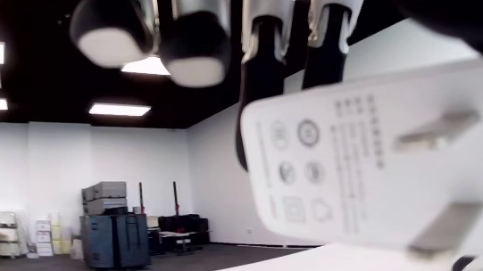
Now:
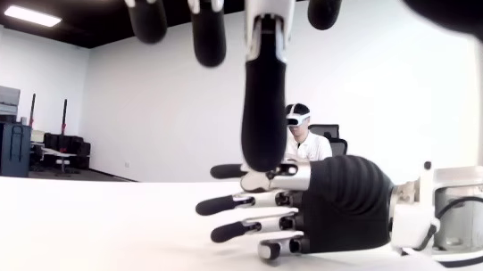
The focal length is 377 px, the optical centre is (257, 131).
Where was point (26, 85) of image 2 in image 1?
[129, 175]
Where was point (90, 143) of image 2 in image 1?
[207, 218]
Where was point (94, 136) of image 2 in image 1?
[210, 211]
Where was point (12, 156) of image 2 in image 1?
[130, 245]
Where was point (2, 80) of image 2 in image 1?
[102, 176]
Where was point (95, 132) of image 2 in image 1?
[211, 206]
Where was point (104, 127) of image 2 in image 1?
[219, 201]
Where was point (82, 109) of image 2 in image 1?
[192, 187]
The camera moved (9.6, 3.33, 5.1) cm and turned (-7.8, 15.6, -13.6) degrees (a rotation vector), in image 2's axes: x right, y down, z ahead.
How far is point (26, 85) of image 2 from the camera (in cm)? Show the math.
In image 1: (129, 175)
Lens distortion: too large to triangulate
Depth by eye ≈ 546.9 cm
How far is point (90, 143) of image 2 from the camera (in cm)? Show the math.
In image 1: (207, 218)
Lens distortion: too large to triangulate
Depth by eye ≈ 624.5 cm
